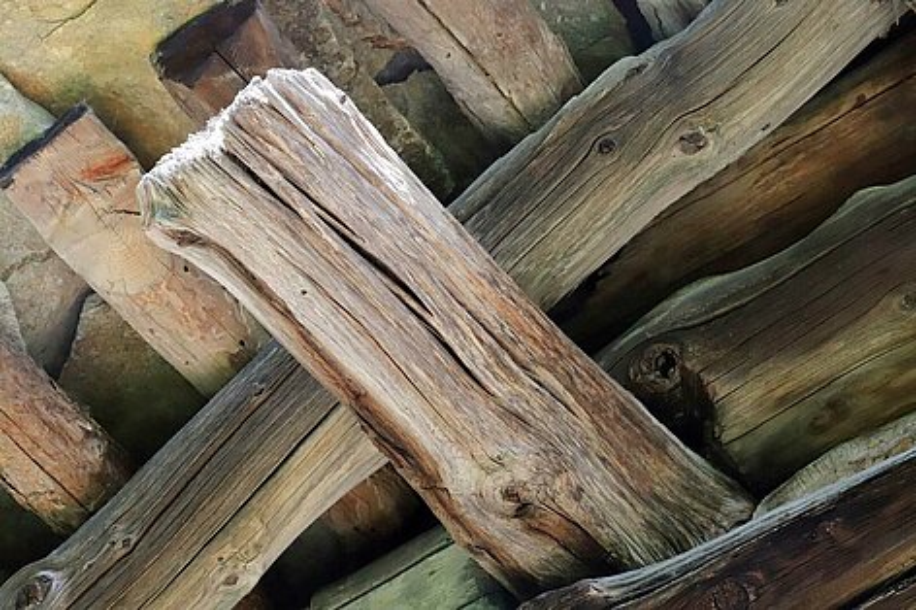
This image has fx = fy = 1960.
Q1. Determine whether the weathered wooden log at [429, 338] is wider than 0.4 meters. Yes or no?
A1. No.

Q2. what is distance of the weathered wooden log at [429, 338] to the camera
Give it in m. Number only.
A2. 1.71

